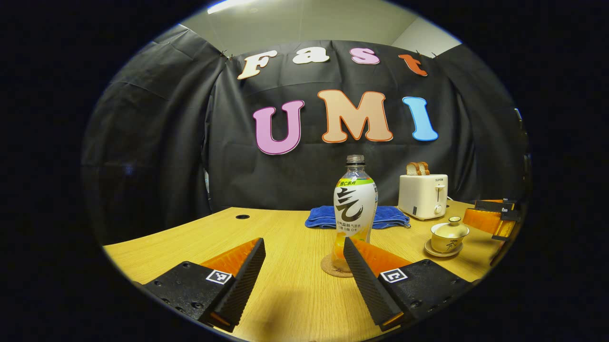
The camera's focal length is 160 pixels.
1. Please report the distance between the lens and point (302, 155).
1: 1405 mm 2: 248 mm 3: 788 mm 4: 442 mm
3: 788 mm
2. depth check: point (325, 221) vs point (335, 78), which is farther
1: point (325, 221) 2: point (335, 78)
2: point (335, 78)
3. distance point (321, 129) and point (197, 230)
1: 1503 mm 2: 3021 mm 3: 372 mm 4: 747 mm
4: 747 mm
4. How far do you reckon point (308, 148) is from point (335, 78)?
1: 349 mm 2: 528 mm
2: 528 mm
5. Tell me the distance from the viewpoint to point (197, 230).
1: 197 mm 2: 714 mm 3: 375 mm
3: 375 mm
